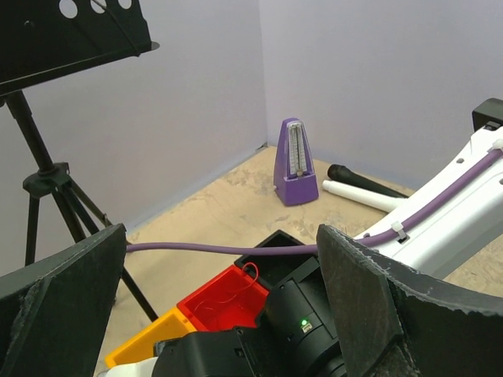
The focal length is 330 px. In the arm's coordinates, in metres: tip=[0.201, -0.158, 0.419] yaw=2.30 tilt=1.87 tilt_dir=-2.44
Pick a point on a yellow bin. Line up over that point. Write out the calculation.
Yellow bin: at (171, 325)
Spot straight below the gripper: below the picture
Offset right in the picture ≈ -0.127 m
Offset up in the picture ≈ 0.202 m
Picture right, in the arm's axes = (cos(yaw), sin(yaw)) = (cos(2.30), sin(2.30)) = (-0.666, 0.746)
Picture up, in the arm's axes = (-sin(yaw), cos(yaw)) = (-0.746, -0.666)
Move = offset right * picture right + offset up * picture up = -0.127 * (-0.666, 0.746) + 0.202 * (-0.746, -0.666) = (-0.066, -0.229) m
New position = tip + move = (0.201, -0.158) + (-0.066, -0.229) = (0.135, -0.387) m
Length of the move = sqrt((-0.066)^2 + (-0.229)^2) = 0.238 m
Lined up before moving (within 0.02 m)? 0.238 >= 0.02, so no
